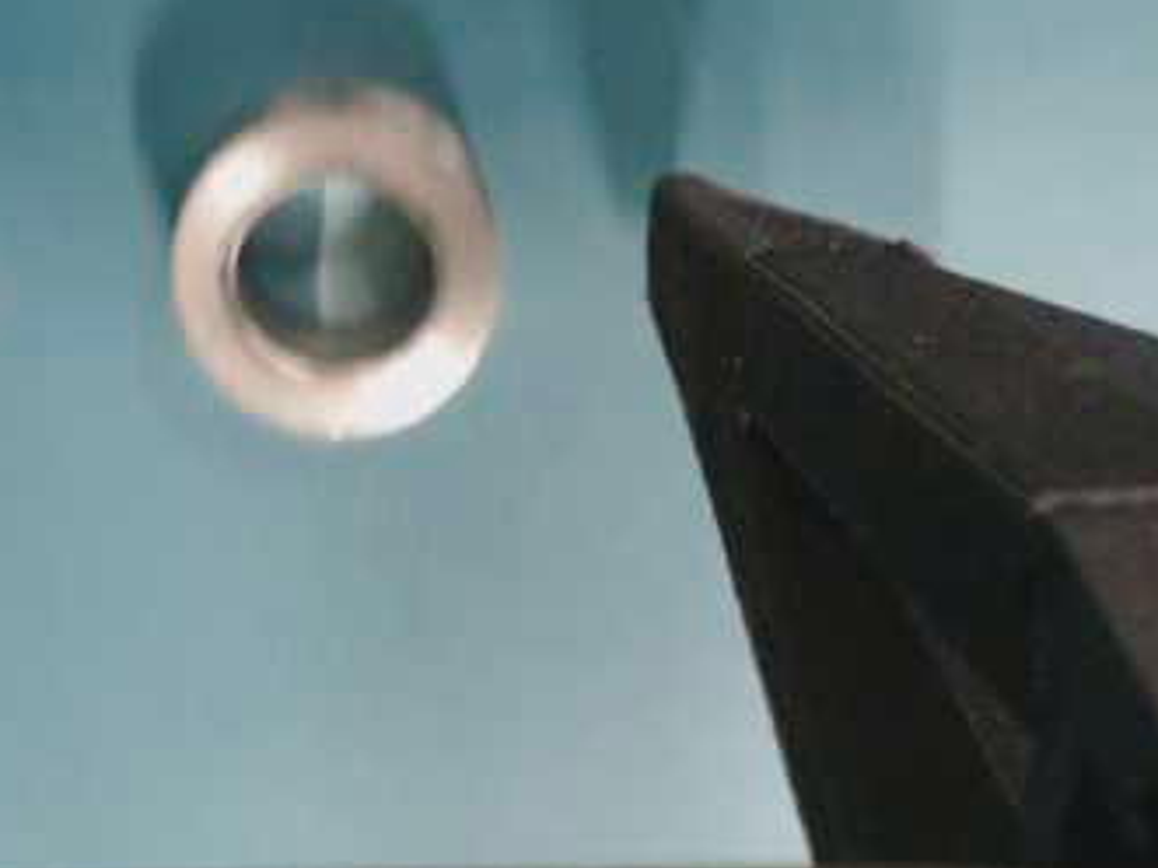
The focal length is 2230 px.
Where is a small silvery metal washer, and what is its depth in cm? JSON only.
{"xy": [320, 379], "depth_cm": 14.1}
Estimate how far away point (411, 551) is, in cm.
15.2
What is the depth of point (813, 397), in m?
0.114
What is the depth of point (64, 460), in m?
0.150
